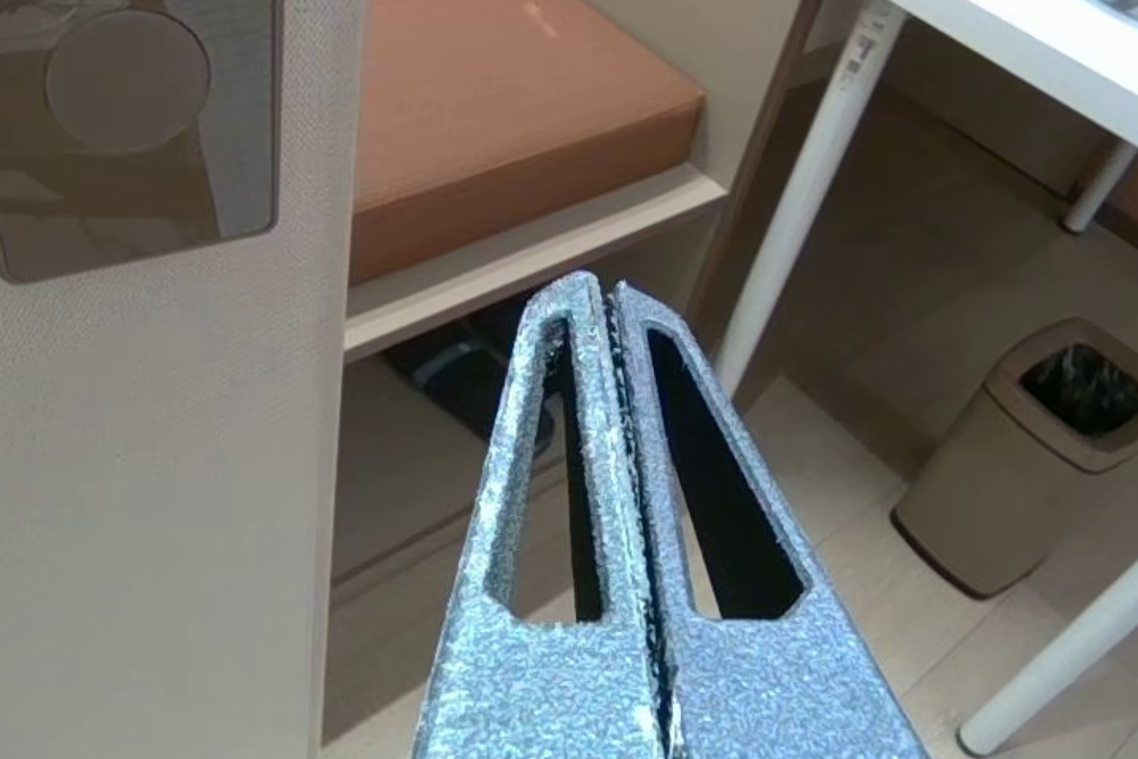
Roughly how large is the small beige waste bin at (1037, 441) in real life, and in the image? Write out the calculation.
True size ≈ 34.7 cm
Endpoints: (931, 562), (1124, 345)
Apparent size = √((1124 − 931)² + (562 − 345)²) = 290 px
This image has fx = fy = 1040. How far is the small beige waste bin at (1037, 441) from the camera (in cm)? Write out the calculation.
Depth = focal length × true size / apparent size = 1040 × 34.7 / 290 = 124.4 cm
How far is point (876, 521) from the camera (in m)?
1.355
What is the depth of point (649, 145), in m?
1.019
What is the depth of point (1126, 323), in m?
1.740
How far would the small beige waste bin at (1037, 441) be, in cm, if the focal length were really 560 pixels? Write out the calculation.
Depth = focal length × true size / apparent size = 560 × 34.7 / 290 = 67.0 cm
